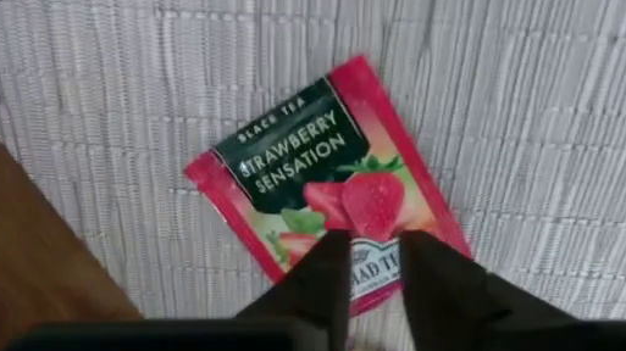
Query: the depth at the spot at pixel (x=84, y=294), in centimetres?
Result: 14.1
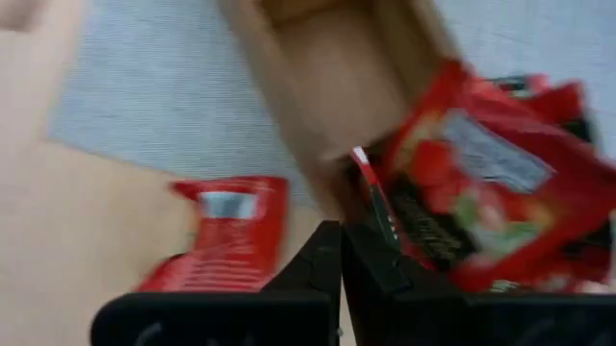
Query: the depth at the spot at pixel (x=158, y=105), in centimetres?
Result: 16.1
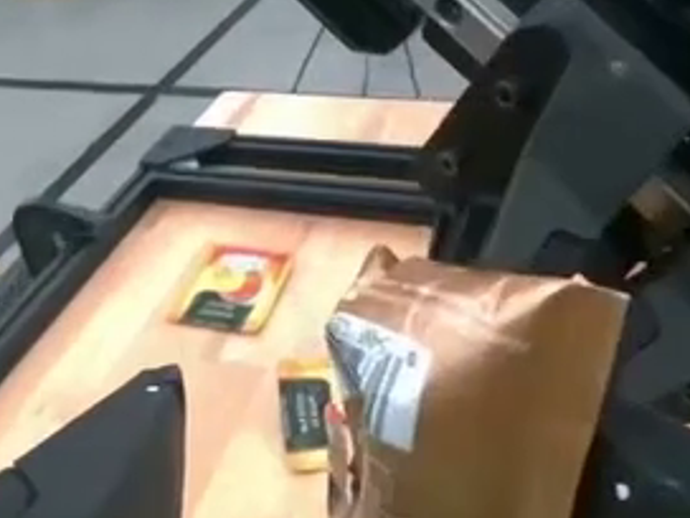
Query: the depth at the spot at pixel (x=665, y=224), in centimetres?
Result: 14.7
